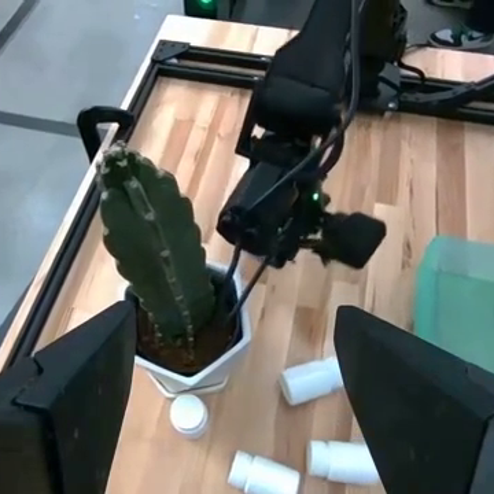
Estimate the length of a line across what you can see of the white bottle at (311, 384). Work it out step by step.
Actual size ≈ 3.9 cm
Edge pixels: (305, 364), (316, 396)
Size in pixels = √((316 − 305)² + (396 − 364)²) = 34 px
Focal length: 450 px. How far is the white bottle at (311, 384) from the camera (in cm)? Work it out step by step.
Depth = focal length × actual size / size in pixels = 450 × 3.9 / 34 = 51.6 cm
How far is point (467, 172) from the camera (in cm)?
69.9
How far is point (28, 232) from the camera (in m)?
1.68
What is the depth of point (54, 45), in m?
2.24
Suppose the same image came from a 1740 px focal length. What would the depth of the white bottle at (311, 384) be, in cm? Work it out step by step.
Depth = focal length × actual size / size in pixels = 1740 × 3.9 / 34 = 199.6 cm
